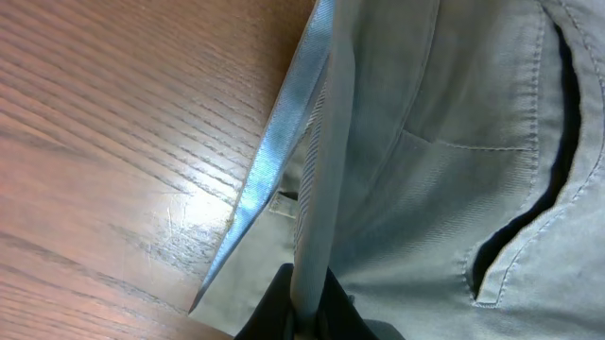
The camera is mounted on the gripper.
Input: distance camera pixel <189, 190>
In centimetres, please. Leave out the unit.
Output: 17.4
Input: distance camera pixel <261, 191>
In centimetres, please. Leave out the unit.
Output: 17.8
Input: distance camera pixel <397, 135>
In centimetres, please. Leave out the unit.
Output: 17.1
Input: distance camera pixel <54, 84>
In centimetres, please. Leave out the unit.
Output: 15.4
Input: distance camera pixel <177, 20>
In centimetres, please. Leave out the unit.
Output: 15.1
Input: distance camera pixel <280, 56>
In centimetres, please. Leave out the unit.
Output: 16.0
